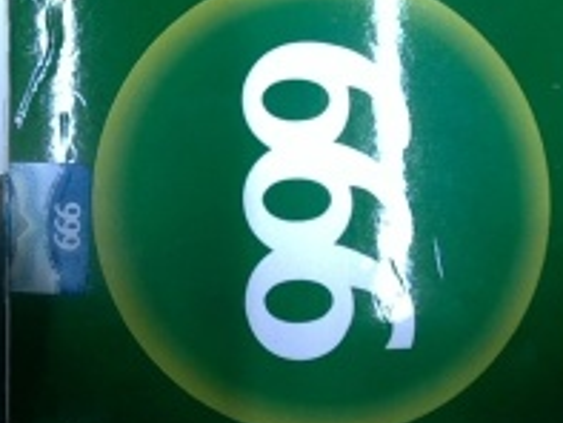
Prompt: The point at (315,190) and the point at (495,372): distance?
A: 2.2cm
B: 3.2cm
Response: B: 3.2cm

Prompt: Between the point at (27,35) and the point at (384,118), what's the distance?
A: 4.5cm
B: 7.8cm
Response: A: 4.5cm

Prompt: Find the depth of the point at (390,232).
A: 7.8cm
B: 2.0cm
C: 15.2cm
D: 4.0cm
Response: A: 7.8cm

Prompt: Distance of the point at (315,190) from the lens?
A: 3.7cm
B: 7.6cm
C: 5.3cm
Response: B: 7.6cm

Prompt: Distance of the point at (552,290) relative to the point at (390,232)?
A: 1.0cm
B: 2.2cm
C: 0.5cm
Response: B: 2.2cm

